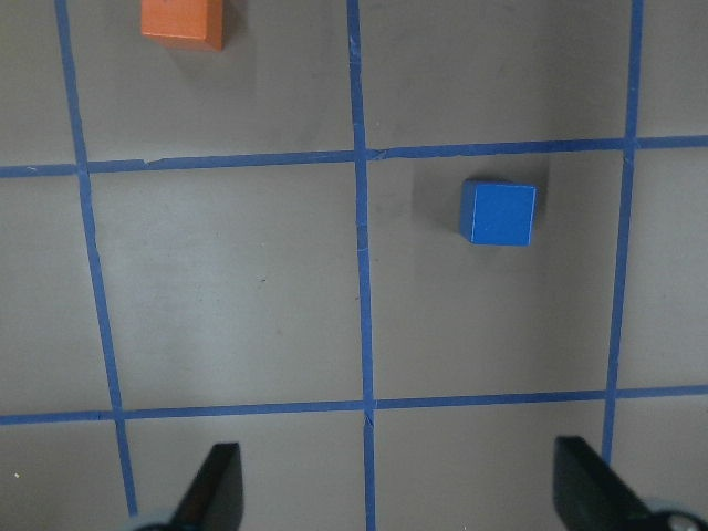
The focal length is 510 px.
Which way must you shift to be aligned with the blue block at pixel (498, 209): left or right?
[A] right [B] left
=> [A] right
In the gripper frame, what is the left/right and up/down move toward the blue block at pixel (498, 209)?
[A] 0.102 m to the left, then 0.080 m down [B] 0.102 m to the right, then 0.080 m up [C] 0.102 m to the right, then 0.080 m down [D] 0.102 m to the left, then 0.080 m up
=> [B] 0.102 m to the right, then 0.080 m up
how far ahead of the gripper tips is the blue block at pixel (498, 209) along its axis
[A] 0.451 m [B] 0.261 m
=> [B] 0.261 m
